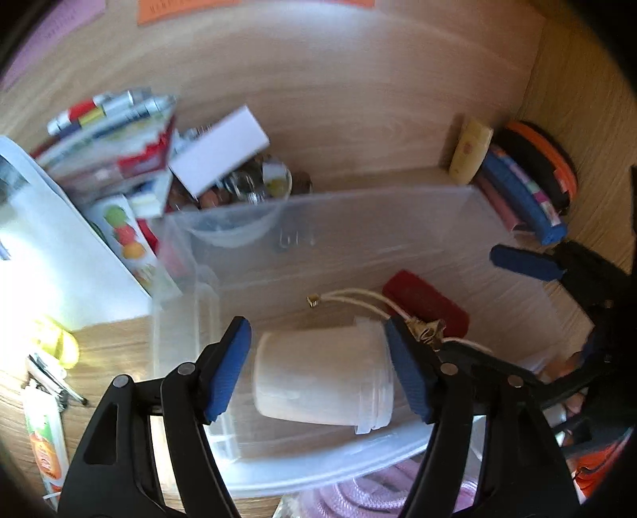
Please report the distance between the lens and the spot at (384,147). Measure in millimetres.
It's 224 mm away.
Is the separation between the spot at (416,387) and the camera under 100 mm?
Yes
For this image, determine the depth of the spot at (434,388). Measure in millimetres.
Maybe 67 mm.
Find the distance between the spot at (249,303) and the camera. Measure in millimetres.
About 232 mm from the camera.
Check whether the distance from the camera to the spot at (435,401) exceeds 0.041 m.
Yes
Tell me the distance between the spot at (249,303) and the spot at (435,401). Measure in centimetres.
20.1 cm
